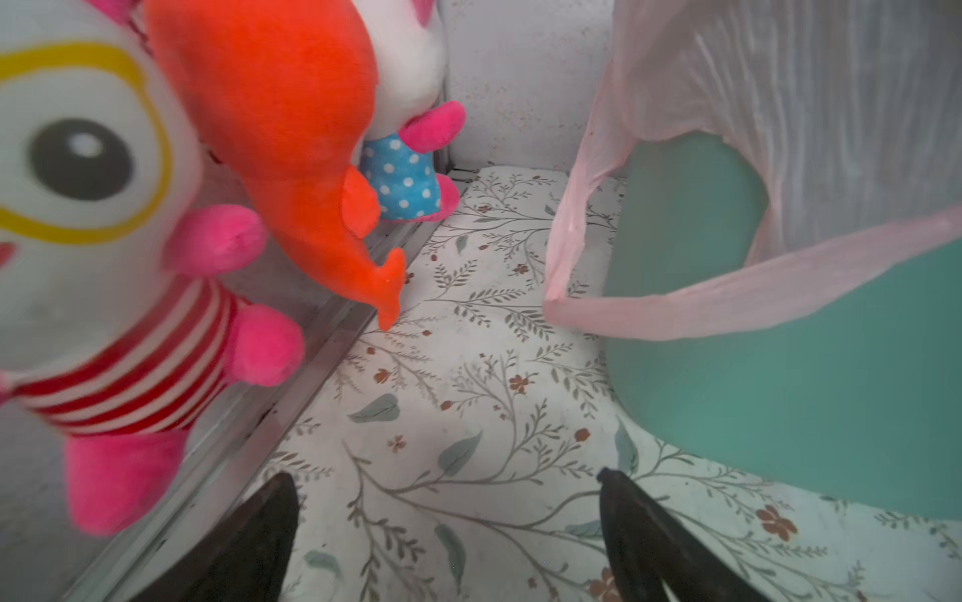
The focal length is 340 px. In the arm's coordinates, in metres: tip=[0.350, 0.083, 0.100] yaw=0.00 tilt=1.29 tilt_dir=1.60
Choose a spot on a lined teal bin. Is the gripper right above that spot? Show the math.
Lined teal bin: pixel (823, 402)
Going straight down, the gripper lands at: (478, 567)
Offset right in the picture ~ 0.142 m
Offset up in the picture ~ 0.036 m
Picture right, in the arm's axes = (cos(yaw), sin(yaw)) = (cos(0.00), sin(0.00)) = (1.000, 0.000)
Picture up, in the arm's axes = (-sin(yaw), cos(yaw)) = (0.000, 1.000)
Move = offset right * picture right + offset up * picture up = 0.142 * (1.000, 0.000) + 0.036 * (0.000, 1.000) = (0.142, 0.036) m
Goal = tip + move = (0.350, 0.083) + (0.142, 0.036) = (0.492, 0.119) m
Length of the move = sqrt(0.142**2 + 0.036**2) = 0.146 m
Lined up (within 0.02 m)? 0.146 >= 0.02, so no
